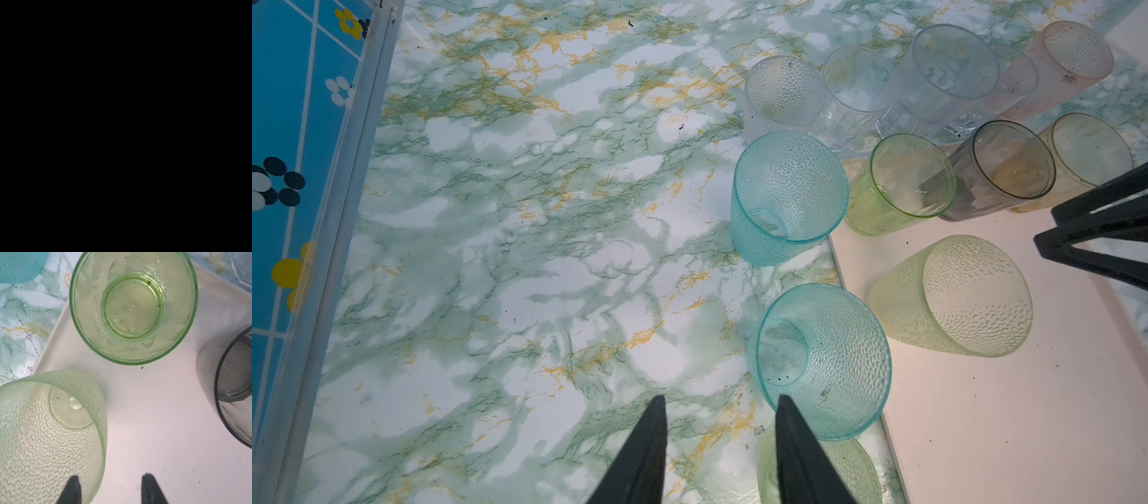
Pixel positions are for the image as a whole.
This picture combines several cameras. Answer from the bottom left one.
> Need to know how much deeper point (197,489) is than point (154,313).
[1] 3.2 centimeters [2] 1.8 centimeters
1
> How far does the tray near (155,422) lie from the point of view of this shot?
[1] 34.0 centimeters [2] 15.3 centimeters [3] 10.3 centimeters [4] 22.8 centimeters
4
> How far back from the lens is point (195,460)?
[1] 23.4 centimeters [2] 13.1 centimeters
1
